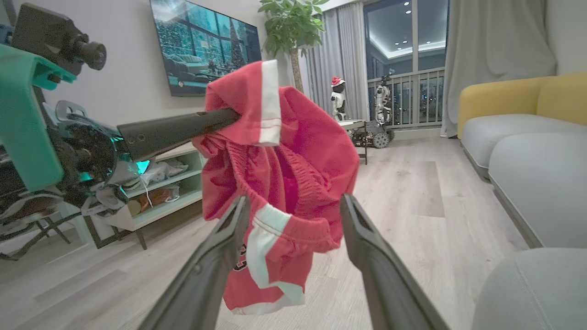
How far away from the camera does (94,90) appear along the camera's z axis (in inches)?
54.32

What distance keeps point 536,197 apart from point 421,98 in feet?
9.68

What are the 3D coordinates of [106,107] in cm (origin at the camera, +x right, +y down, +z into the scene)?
(-118.6, -37.2, 143.2)

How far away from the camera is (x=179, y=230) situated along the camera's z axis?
152.2cm

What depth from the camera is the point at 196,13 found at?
6.202ft

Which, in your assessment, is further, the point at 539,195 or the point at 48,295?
the point at 48,295

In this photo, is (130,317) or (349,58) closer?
(130,317)

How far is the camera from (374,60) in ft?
11.70

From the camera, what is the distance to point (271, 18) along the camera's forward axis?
273.7 centimetres

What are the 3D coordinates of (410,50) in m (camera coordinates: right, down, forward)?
(1.724, -1.695, 3.321)

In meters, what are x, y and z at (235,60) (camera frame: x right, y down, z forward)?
(-0.565, -1.041, 2.242)

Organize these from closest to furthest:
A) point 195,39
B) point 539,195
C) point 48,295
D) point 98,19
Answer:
point 539,195
point 48,295
point 98,19
point 195,39

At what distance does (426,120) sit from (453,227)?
2768mm

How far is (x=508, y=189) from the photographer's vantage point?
1.10 metres

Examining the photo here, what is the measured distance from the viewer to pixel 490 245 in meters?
0.93

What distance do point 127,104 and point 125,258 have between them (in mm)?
992

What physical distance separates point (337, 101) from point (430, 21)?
166.9cm

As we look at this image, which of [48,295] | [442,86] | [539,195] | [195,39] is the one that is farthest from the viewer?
[442,86]

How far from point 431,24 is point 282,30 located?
2.12 meters

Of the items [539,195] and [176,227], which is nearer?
[539,195]

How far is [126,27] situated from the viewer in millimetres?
1539

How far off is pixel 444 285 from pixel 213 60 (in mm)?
2208

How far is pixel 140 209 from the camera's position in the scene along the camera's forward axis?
4.790 ft
